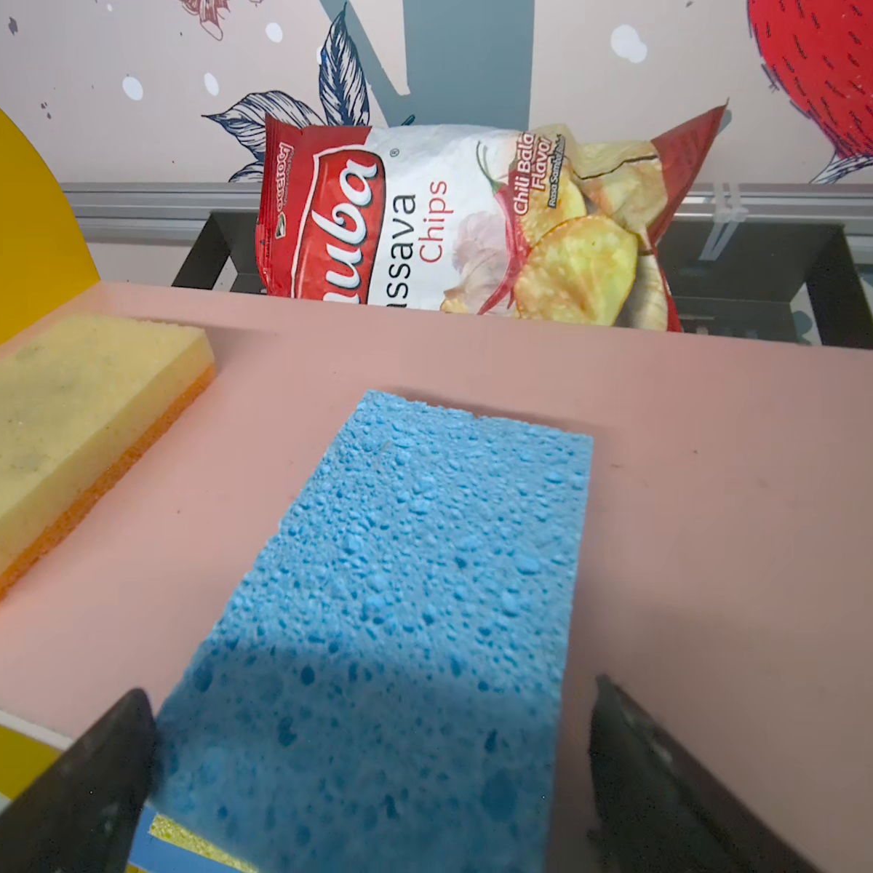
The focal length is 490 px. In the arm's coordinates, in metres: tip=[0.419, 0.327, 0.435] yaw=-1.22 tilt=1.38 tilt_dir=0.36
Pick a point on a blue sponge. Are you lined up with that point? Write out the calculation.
Blue sponge: at (358, 719)
Spot straight below the gripper: (374, 711)
Offset right in the picture ≈ -0.003 m
Offset up in the picture ≈ -0.002 m
Picture right, in the arm's axes = (cos(yaw), sin(yaw)) = (cos(-1.22), sin(-1.22)) = (0.344, -0.939)
Picture up, in the arm's axes = (-sin(yaw), cos(yaw)) = (0.939, 0.344)
Move = offset right × picture right + offset up × picture up = -0.003 × (0.344, -0.939) + (-0.002) × (0.939, 0.344) = (-0.003, 0.002) m
New position = tip + move = (0.419, 0.327) + (-0.003, 0.002) = (0.416, 0.329) m
Distance to move = √((-0.003)² + 0.002²) = 0.004 m
Lined up (within 0.02 m)? 0.004 < 0.02, so yes
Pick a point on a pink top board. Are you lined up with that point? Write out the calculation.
Pink top board: at (823, 602)
Spot straight below the gripper: (374, 711)
Offset right in the picture ≈ 0.111 m
Offset up in the picture ≈ 0.029 m
Picture right, in the arm's axes = (cos(yaw), sin(yaw)) = (cos(-1.22), sin(-1.22)) = (0.344, -0.939)
Picture up, in the arm's axes = (-sin(yaw), cos(yaw)) = (0.939, 0.344)
Move = offset right × picture right + offset up × picture up = 0.111 × (0.344, -0.939) + 0.029 × (0.939, 0.344) = (0.065, -0.094) m
New position = tip + move = (0.419, 0.327) + (0.065, -0.094) = (0.484, 0.233) m
Distance to move = √(0.065² + (-0.094)²) = 0.114 m
Lined up (within 0.02 m)? 0.114 ≥ 0.02, so no
